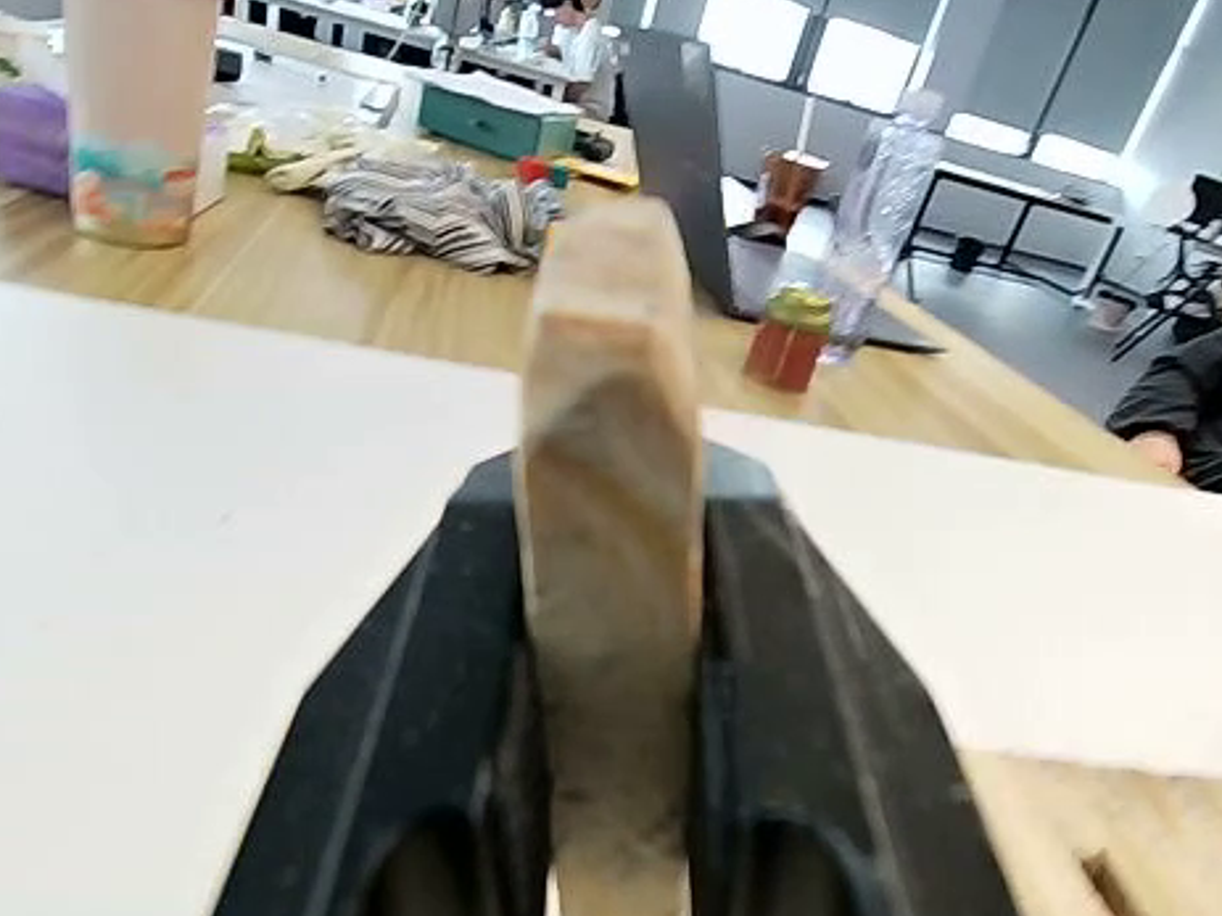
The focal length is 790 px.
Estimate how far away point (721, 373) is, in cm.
57.1
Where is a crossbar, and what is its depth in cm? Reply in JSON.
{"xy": [611, 476], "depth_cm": 5.9}
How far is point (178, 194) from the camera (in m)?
0.492
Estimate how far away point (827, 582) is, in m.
0.065
